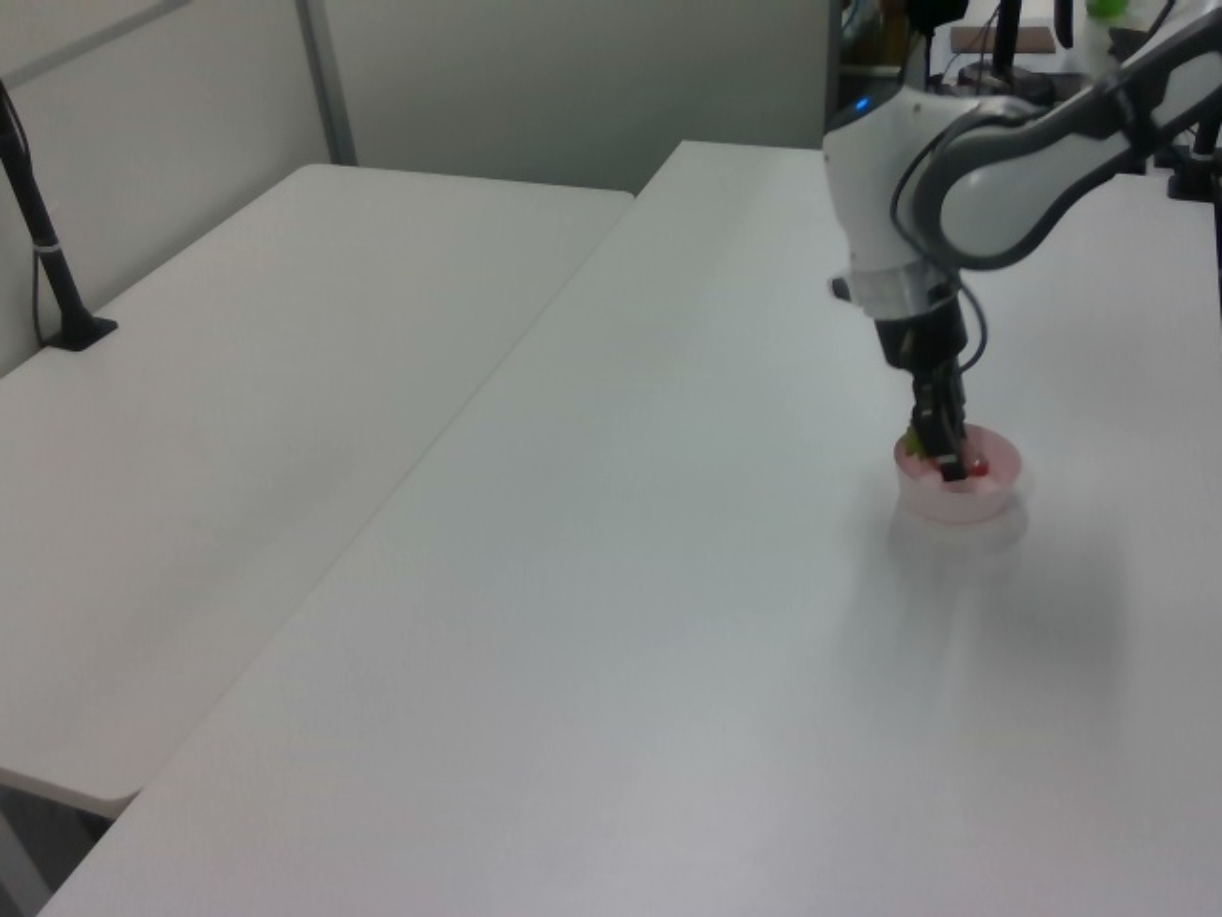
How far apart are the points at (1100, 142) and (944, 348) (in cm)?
24.1
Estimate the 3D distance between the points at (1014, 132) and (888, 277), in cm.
17.2
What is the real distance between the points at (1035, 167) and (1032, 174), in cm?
0.6
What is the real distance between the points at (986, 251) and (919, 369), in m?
0.179
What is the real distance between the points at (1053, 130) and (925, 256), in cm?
17.0
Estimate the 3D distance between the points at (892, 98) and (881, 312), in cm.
17.9
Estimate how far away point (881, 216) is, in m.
0.955
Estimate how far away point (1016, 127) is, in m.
0.878
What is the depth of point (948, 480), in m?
1.078
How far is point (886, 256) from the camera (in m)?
0.972
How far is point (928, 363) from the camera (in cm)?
101.7
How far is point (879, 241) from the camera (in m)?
0.970
